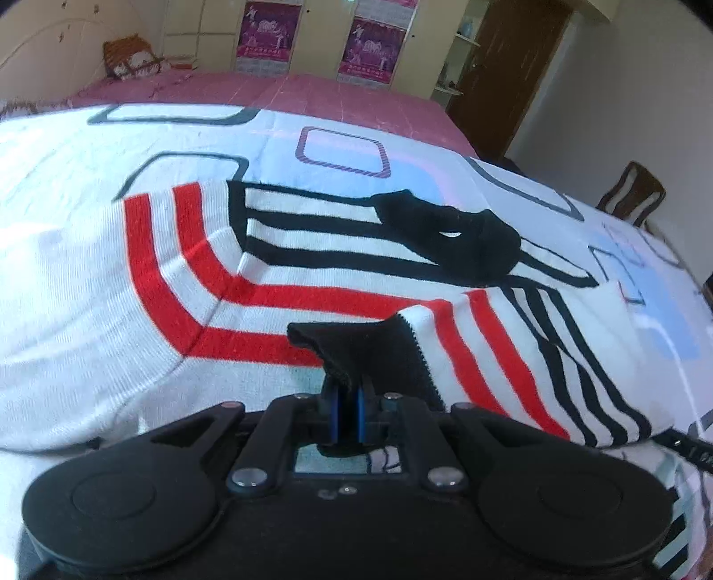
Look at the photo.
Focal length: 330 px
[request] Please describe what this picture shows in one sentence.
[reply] A black gripper is positioned at a striped white, red and black knitted garment lying on a patterned bed, with a second pink-covered bed, cupboards and a brown door in the background.
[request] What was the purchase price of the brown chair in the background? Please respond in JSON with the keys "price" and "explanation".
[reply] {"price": null, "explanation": "The purchase price of the chair cannot be determined from the photo."}
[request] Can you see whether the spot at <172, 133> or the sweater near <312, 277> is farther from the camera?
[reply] The spot at <172, 133> is the farther one.
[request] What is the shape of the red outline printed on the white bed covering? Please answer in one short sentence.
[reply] It is a rectangle with rounded corners.
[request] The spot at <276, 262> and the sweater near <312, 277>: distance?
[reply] Around 2.4 centimeters, point to point.
